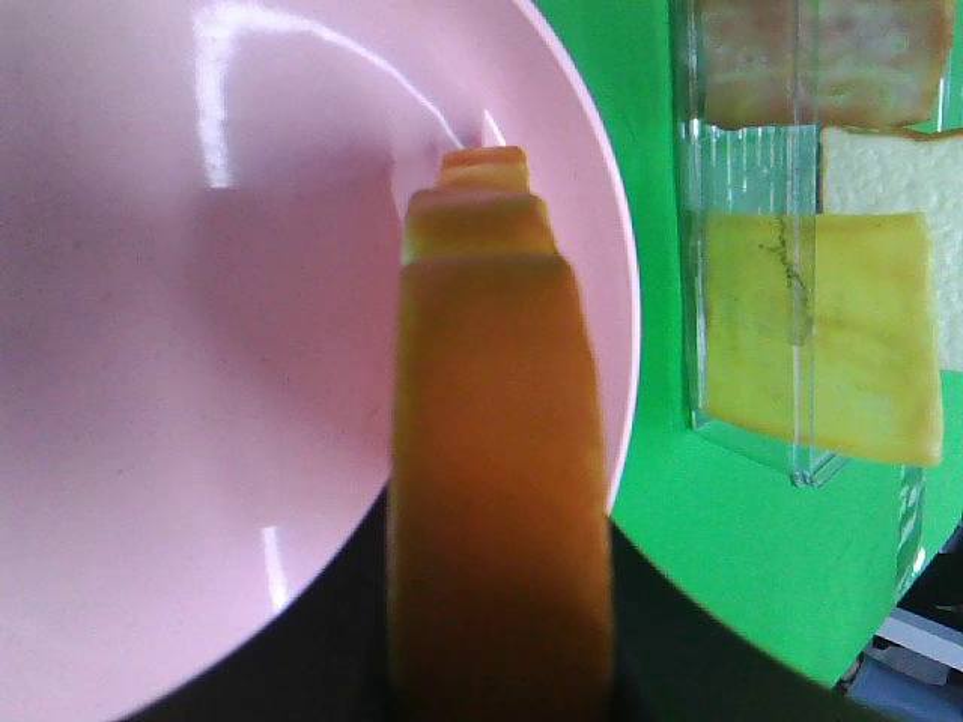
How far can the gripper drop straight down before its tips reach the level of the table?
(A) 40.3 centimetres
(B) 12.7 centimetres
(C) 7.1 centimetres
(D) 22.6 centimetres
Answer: (C)
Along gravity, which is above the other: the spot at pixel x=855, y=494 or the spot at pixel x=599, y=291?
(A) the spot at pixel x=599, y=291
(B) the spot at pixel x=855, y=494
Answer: (A)
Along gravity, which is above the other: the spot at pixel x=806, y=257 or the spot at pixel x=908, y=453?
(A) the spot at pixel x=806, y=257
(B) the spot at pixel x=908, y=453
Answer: (B)
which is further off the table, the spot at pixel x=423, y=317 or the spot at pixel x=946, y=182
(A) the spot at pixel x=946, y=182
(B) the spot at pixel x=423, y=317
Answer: (B)
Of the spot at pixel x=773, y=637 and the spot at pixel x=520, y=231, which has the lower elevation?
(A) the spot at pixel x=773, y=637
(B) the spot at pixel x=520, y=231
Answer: (A)
